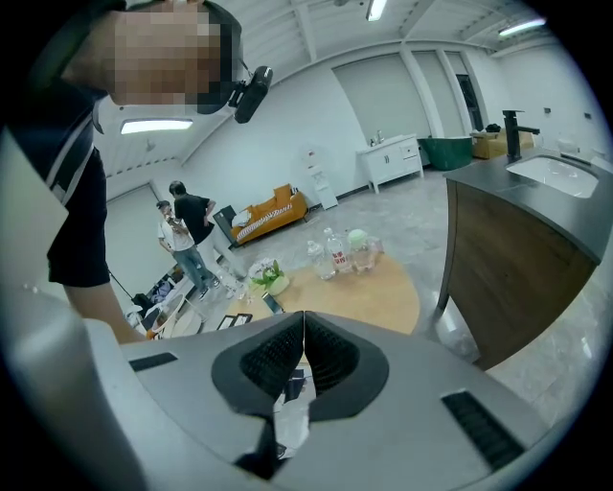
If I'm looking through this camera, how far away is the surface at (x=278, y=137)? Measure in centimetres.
About 249.8 cm.
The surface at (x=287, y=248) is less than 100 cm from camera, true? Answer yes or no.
No.
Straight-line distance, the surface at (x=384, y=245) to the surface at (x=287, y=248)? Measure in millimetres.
About 1388 mm.
